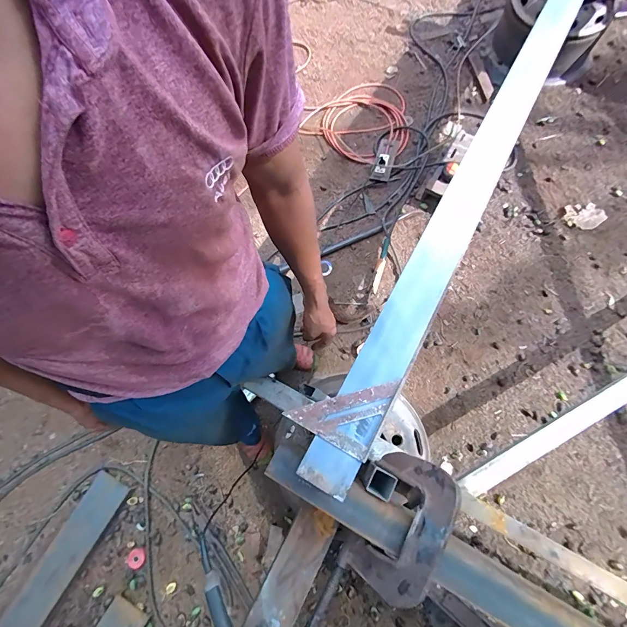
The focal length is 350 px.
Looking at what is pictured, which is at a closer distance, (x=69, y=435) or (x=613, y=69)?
(x=69, y=435)

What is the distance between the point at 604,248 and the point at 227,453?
184.6 cm

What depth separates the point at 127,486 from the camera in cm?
128.1

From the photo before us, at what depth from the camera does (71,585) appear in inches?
46.98

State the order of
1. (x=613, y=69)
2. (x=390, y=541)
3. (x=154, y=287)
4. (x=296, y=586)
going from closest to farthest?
1. (x=154, y=287)
2. (x=390, y=541)
3. (x=296, y=586)
4. (x=613, y=69)

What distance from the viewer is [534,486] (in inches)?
48.88

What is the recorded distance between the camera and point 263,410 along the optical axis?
133.9cm

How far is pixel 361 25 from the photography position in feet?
6.75

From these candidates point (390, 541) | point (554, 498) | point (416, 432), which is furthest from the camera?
point (554, 498)

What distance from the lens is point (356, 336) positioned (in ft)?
4.74

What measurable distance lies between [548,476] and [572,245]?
0.98 meters

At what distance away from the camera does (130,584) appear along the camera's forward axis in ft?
3.91

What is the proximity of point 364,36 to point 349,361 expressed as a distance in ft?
6.33

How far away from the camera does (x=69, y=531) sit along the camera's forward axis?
1233 mm

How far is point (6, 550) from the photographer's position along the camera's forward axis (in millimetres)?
1233

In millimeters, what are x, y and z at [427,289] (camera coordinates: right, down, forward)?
(250, -52, 761)

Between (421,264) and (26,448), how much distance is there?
1.60 m

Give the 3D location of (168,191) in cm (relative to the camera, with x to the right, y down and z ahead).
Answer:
(-9.5, -8.0, 22.6)

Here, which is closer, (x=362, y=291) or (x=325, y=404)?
(x=325, y=404)

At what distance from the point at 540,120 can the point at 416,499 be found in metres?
1.94

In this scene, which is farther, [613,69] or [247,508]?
[613,69]

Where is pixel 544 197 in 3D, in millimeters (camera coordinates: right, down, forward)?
(1097, -552, 1638)

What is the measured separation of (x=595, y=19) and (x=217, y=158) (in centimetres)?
247.3
